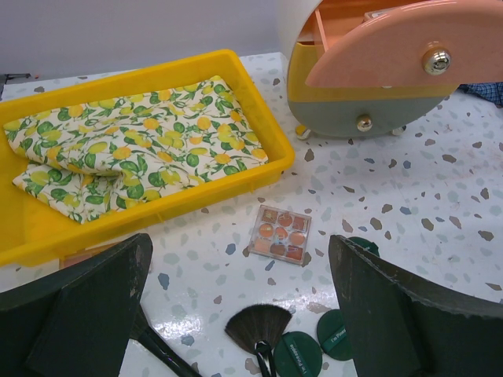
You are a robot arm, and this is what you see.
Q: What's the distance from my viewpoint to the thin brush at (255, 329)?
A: 33.3 cm.
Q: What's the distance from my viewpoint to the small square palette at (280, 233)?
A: 39.2 cm.
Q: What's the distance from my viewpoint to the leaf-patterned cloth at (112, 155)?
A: 37.3 cm.
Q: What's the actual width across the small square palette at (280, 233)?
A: 6.9 cm.
